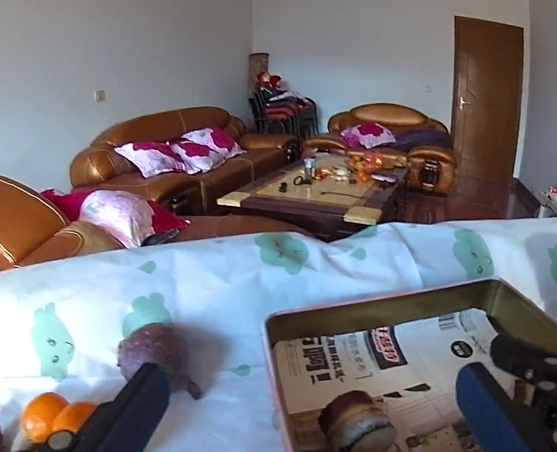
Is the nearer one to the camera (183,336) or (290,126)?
(183,336)

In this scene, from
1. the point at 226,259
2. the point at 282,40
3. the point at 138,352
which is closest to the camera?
the point at 138,352

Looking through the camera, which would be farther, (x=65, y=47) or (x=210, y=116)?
(x=210, y=116)

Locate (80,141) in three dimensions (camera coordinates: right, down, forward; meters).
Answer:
(-1.539, -0.693, 2.318)

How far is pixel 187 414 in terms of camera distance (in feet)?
0.642

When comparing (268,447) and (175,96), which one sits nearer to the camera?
(268,447)

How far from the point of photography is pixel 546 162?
9.093ft

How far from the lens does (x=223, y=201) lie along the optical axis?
66.84 inches

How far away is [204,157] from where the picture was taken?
260.9 cm

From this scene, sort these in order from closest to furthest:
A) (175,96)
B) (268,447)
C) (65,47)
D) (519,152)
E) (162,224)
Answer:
(268,447)
(162,224)
(65,47)
(175,96)
(519,152)

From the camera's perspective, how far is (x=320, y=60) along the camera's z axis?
160.75 inches

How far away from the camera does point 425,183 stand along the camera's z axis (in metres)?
3.088

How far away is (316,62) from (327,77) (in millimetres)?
249

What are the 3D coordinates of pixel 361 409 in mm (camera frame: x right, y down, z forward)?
(42, 95, 158)

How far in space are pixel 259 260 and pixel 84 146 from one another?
267.2 cm

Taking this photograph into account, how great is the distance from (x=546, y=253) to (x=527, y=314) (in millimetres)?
126

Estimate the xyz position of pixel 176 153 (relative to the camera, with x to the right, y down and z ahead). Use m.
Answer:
(-0.763, -0.549, 2.474)

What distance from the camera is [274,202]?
1616mm

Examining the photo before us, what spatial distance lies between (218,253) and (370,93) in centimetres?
425.6

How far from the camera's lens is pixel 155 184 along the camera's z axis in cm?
200.9

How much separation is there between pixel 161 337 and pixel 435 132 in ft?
12.107

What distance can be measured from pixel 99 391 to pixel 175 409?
0.064m

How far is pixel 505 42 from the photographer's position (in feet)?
10.255
